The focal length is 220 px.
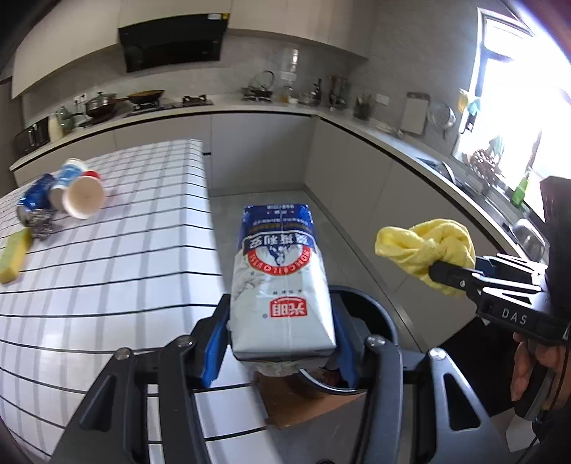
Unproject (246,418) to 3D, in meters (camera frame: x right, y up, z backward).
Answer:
(-0.023, -0.124, -0.118)

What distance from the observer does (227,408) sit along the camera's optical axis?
0.12 m

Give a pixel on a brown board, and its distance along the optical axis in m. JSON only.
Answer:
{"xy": [296, 407], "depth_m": 0.444}

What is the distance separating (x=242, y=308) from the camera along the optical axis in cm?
9.3

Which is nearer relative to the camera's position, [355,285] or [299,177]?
[355,285]

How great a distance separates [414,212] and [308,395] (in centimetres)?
96.7

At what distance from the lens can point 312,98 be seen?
1.75 m

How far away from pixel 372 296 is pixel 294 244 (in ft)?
4.36

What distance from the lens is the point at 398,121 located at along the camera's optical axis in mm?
1409

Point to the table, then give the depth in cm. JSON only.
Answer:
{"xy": [106, 271], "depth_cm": 18.3}

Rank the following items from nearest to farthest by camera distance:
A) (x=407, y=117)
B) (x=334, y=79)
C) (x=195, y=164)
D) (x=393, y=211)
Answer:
(x=195, y=164), (x=393, y=211), (x=407, y=117), (x=334, y=79)

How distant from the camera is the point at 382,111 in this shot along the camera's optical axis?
5.016ft

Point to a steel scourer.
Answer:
(41,222)

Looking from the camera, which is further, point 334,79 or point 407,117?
point 334,79

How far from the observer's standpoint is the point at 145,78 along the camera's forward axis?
125.6 centimetres

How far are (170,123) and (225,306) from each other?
1.64 meters

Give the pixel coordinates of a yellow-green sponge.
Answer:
(13, 258)

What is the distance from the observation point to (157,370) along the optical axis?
6.1 cm

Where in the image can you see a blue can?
(34, 192)

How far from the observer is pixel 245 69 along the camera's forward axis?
5.047 ft

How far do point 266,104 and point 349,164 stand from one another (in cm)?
82.5

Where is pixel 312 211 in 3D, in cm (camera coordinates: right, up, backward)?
(29.1, 27.8, -185.7)
